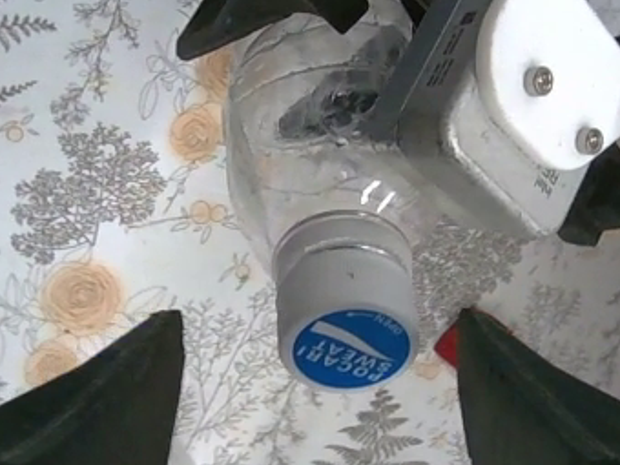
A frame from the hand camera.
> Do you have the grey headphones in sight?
no
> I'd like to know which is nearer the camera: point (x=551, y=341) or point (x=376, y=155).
point (x=376, y=155)
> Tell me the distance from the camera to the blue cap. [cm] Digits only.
14.4
